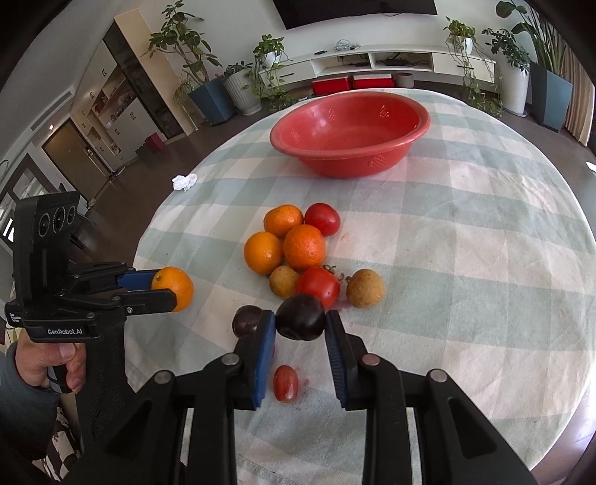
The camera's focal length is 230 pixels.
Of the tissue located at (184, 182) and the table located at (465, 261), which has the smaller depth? The table
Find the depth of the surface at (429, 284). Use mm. 156 millimetres
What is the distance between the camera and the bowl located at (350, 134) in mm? 298 millimetres
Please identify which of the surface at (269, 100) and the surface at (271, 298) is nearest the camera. The surface at (271, 298)
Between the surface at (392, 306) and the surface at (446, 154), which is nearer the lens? The surface at (392, 306)
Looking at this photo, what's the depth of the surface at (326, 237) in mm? 213 millimetres
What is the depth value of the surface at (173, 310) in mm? 166 millimetres
